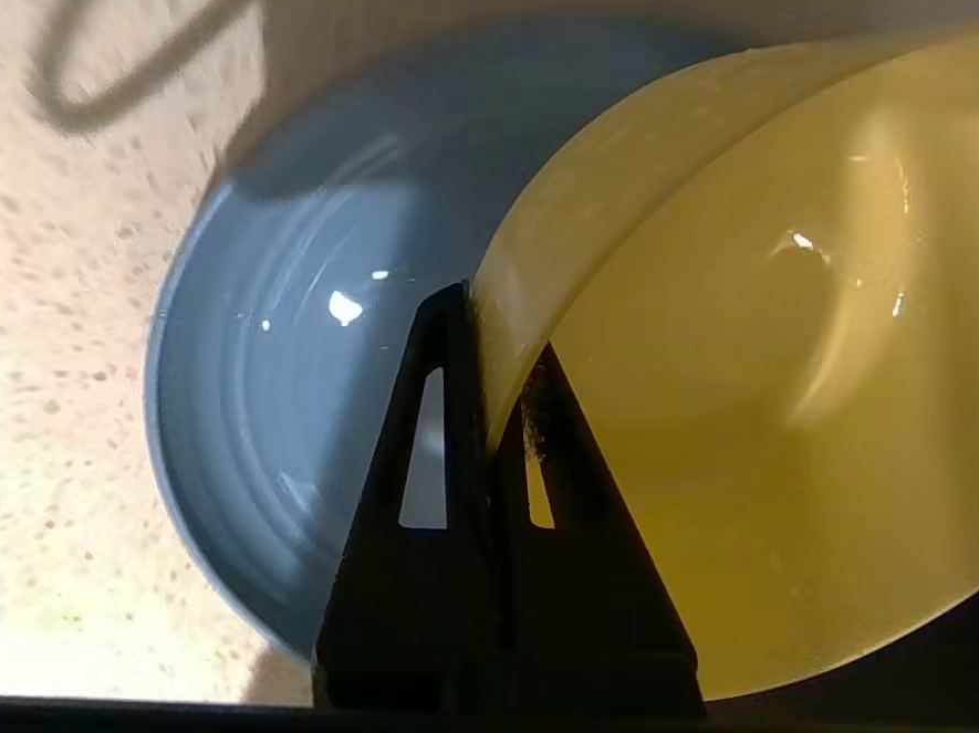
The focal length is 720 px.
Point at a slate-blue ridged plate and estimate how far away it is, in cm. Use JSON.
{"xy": [285, 335], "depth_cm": 19.7}
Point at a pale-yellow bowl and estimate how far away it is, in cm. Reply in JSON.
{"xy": [795, 380], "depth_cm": 16.3}
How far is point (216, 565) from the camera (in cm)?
20.0
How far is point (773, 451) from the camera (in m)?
0.164
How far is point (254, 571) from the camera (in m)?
0.210
